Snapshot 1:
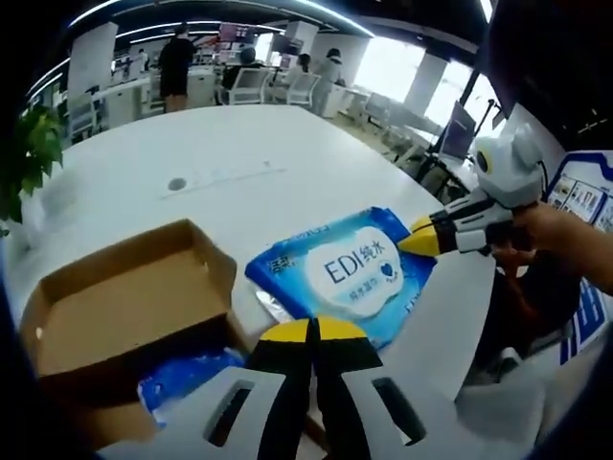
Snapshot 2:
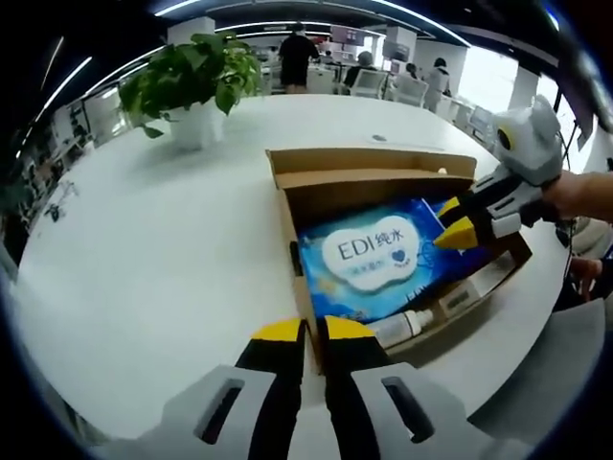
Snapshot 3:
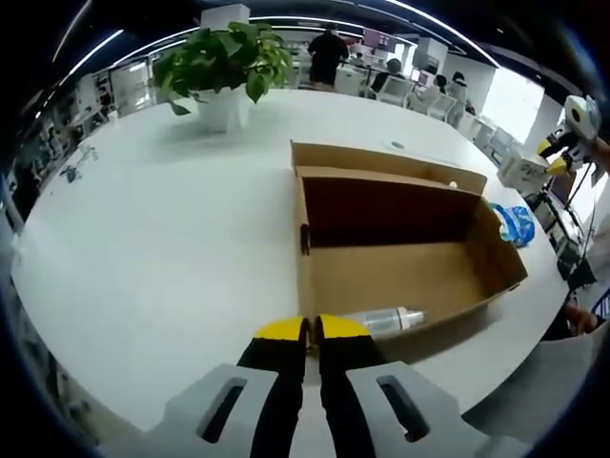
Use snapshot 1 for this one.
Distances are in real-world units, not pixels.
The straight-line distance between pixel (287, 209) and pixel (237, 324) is 0.257 m.
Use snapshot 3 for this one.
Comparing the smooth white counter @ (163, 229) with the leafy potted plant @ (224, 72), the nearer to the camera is the smooth white counter.
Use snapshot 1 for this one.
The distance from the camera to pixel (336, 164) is 0.549 m.
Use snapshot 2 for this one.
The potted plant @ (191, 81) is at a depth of 0.261 m.
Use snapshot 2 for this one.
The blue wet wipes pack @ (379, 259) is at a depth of 0.196 m.
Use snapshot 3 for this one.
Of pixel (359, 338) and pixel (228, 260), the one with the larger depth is pixel (228, 260).
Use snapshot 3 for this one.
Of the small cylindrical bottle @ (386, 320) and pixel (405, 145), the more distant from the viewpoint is pixel (405, 145).
